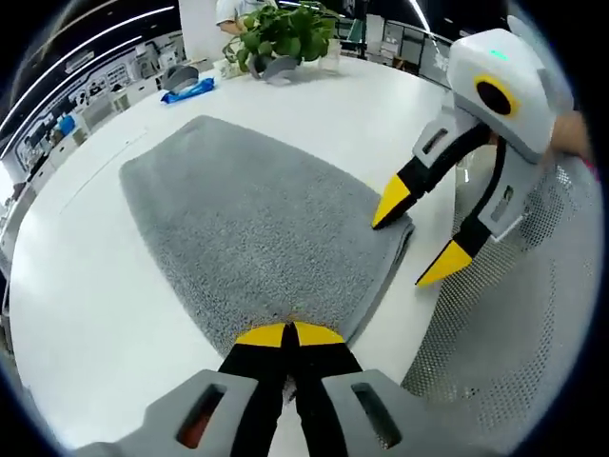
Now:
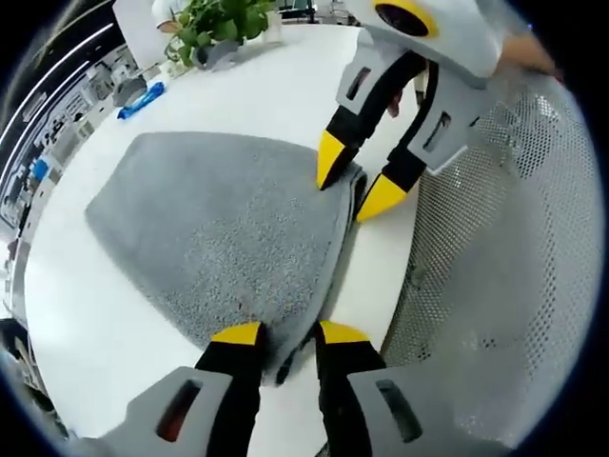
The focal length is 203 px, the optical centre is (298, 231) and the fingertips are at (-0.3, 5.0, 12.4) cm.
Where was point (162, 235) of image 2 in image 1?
[205, 222]
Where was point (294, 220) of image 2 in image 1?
[344, 250]
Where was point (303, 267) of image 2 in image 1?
[343, 296]
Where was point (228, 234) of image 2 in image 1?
[280, 244]
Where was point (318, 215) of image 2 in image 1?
[366, 252]
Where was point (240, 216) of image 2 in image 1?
[294, 230]
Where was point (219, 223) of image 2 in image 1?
[272, 230]
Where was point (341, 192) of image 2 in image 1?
[392, 239]
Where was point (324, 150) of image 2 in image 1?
[389, 193]
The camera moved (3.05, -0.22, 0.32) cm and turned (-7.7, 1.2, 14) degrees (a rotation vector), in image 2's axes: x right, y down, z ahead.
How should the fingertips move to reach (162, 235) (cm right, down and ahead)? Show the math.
In image 1: (205, 222)
Lens distortion: too large to triangulate
Depth by eye ≈ 15.0 cm
Right of the camera ≈ -12.0 cm
Down from the camera ≈ 0.3 cm
From the fingertips = (right, down, depth) - fingertips = (-12.0, 0.3, 15.0) - (-0.3, 5.0, 12.4) = (-11.7, -4.7, 2.6) cm
Between the fingers? no
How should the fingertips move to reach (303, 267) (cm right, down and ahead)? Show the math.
In image 1: (343, 296)
Lens distortion: small
Corrected for the turn = (343, 296) rotated by (7.7, -1.2, -14) degrees = (348, 255)
Parallax in x = 348 - 303 = 45 px
Pixels from centre = 348 - 298 = 50 px
Depth = (focal length · move right - pixels from centre · move ahead) / parallax = (203 · 3.05 - 50 · 0.32) / 45 = (619.15 - 16) / 45 = 603.15 / 45 = 13.4 cm
Right of the camera = (x - centre x) · depth / focal length = (303 - 298) · 13.4 / 203 = 0.3 cm
Down from the camera = (y - centre y) · depth / focal length = (267 - 231) · 13.4 / 203 = 2.4 cm
From the fingertips = (right, down, depth) - fingertips = (0.3, 2.4, 13.4) - (-0.3, 5.0, 12.4) = (0.6, -2.6, 1.0) cm
Between the fingers? no
